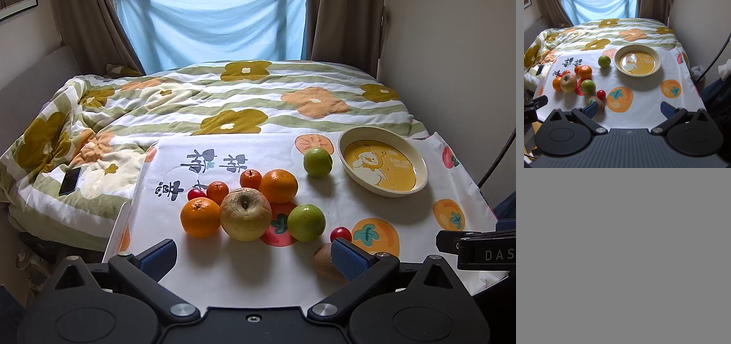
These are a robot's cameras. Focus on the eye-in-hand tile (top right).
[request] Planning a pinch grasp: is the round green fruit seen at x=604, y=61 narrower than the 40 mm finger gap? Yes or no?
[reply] No
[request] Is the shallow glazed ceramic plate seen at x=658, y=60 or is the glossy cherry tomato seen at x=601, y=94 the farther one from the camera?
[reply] The shallow glazed ceramic plate
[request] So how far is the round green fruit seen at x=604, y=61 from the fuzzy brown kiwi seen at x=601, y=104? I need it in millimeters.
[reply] Approx. 178 mm
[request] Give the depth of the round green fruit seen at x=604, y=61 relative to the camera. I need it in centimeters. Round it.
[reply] Approx. 38 cm
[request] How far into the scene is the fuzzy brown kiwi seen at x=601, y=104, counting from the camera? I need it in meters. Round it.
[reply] Approx. 0.28 m
